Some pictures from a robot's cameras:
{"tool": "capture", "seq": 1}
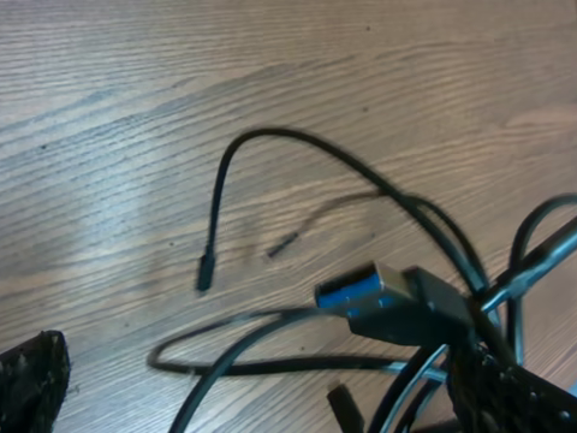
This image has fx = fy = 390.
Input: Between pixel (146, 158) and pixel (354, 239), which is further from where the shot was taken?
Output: Pixel (354, 239) sits farther back.
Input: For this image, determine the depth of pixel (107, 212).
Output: I'd estimate 303mm.
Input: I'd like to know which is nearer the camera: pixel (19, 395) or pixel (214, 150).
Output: Looks like pixel (19, 395).
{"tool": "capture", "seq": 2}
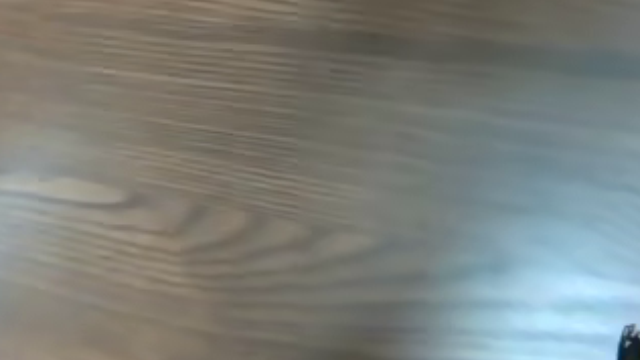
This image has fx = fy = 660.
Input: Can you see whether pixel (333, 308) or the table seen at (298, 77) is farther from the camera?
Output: Pixel (333, 308), it's more distant.
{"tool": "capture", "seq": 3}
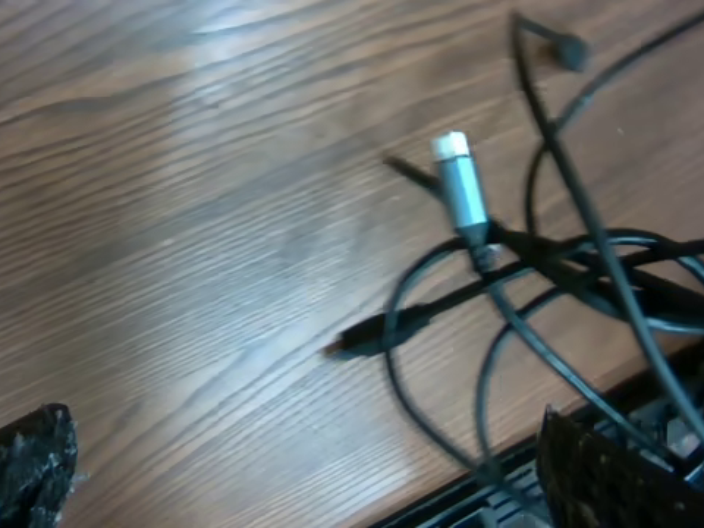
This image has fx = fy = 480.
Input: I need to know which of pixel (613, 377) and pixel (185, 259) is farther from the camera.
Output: That's pixel (613, 377).
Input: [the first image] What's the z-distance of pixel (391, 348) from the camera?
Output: Close to 450mm.
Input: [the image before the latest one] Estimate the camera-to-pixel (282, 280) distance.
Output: The depth is 323mm.
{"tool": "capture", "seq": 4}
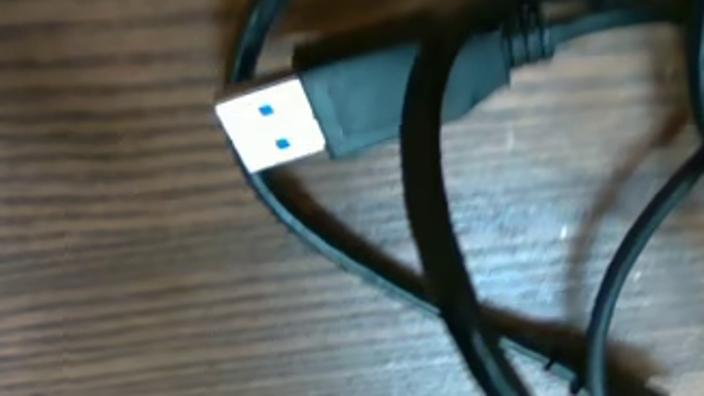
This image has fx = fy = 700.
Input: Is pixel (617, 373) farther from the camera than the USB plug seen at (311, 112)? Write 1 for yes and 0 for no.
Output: 1
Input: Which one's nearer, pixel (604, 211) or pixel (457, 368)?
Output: The closer one is pixel (604, 211).
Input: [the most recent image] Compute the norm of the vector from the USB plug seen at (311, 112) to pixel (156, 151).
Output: 41mm
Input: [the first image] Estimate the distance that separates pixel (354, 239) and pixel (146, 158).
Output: 230mm or so.
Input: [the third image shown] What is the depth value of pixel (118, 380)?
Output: Around 256mm.
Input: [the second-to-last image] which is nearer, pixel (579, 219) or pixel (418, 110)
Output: That would be pixel (418, 110).
